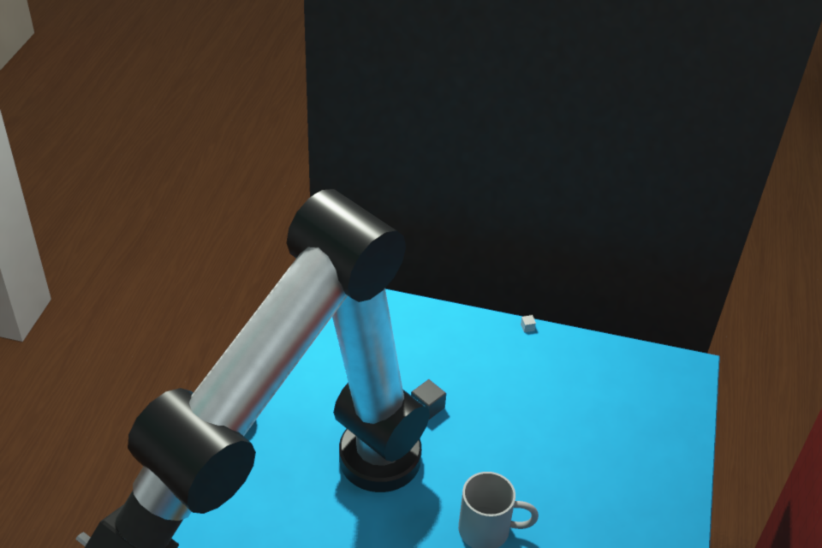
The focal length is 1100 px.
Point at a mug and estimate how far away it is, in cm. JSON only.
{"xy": [490, 501], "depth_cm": 160.6}
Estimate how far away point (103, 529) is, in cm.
122.6
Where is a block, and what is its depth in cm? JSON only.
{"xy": [527, 324], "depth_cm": 186.5}
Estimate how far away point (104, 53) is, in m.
3.94
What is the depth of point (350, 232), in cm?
124.4
